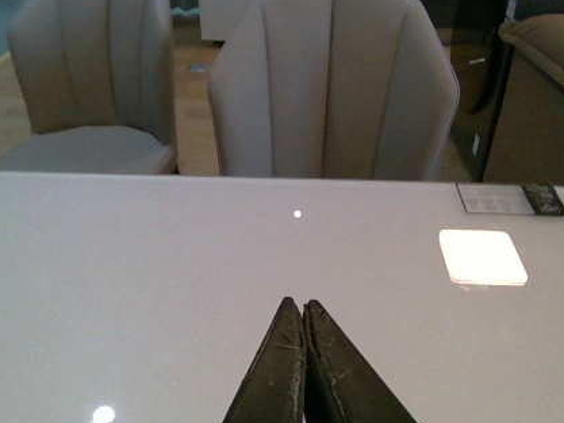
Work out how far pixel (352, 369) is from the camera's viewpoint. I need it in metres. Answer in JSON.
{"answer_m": 0.081}
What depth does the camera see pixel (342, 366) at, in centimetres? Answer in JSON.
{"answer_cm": 8.1}
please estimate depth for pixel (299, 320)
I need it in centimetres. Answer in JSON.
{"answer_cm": 9.2}
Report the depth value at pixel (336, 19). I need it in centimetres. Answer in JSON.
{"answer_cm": 101.7}
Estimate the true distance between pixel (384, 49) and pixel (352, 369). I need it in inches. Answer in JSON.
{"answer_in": 39.8}
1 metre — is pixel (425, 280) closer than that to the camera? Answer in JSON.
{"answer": true}
